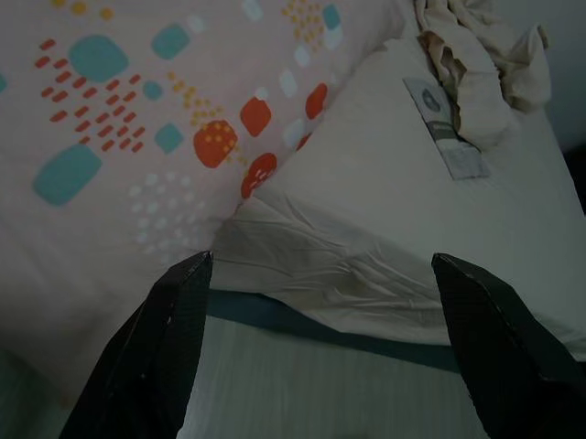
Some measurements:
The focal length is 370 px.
depth check: the surface at 86,208 beyond the surface at 573,382? Answer yes or no.
Yes.
What is the depth value of the surface at 101,424 in centimeters? Number only.
6.1
How far does the camera sit from the surface at 167,273 in centimeters? Number only.
9.6
Answer this for the image: the surface at 228,126 closer to the camera than the surface at 93,145? Answer yes or no.
No.
the camera and the surface at 128,18 more than 10 centimeters apart? Answer yes or no.
Yes.
If I drew a straight line from the surface at 93,145 to the surface at 167,273, how long would it be in centimeters? Number only.
16.9
how far is it the surface at 101,424 to the surface at 573,382
Report lengths in centimeters. Number only.
8.0
